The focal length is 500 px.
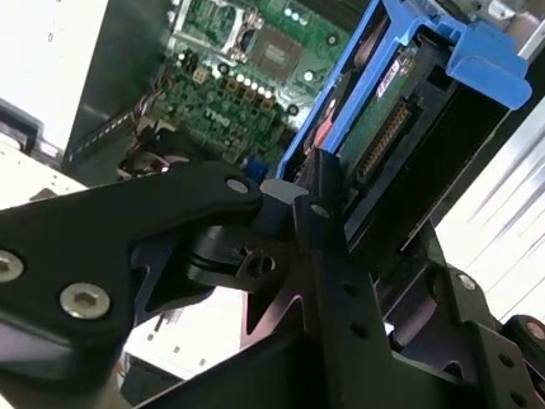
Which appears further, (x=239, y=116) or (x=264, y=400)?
(x=239, y=116)

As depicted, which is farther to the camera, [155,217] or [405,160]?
[405,160]

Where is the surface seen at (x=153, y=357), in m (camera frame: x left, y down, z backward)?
(0.169, 0.219, -0.724)

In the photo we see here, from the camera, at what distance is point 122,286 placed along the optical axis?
0.247ft

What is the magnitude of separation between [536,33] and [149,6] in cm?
27.8

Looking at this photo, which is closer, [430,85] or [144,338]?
[430,85]

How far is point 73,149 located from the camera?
1.326 feet

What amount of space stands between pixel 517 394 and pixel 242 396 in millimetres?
49

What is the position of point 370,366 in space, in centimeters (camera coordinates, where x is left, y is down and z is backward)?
(-1.5, 2.5, -7.4)

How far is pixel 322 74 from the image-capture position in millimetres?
464

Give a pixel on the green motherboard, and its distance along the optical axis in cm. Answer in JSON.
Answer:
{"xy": [261, 60], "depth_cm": 46.9}

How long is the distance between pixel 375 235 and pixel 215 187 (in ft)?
0.16

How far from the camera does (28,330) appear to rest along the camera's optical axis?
64 mm

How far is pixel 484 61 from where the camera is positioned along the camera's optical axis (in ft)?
0.36

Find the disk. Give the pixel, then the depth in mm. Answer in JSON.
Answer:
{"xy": [394, 99], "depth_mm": 131}

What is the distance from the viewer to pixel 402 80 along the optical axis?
129 mm

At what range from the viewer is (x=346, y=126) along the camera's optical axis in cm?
16.0

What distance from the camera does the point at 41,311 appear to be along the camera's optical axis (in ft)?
0.22

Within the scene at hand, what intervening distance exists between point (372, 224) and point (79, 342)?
0.09 meters
